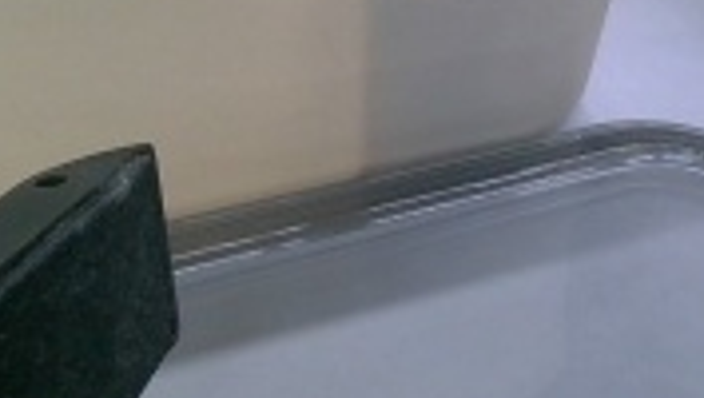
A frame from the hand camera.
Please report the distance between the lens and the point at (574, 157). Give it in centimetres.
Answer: Looks like 16.4 centimetres.
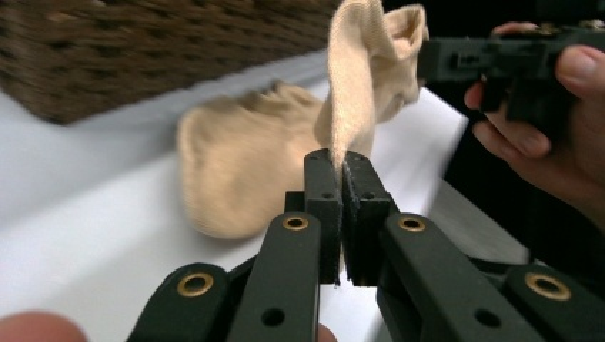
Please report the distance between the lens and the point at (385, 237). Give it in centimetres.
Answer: Looks like 7.3 centimetres.
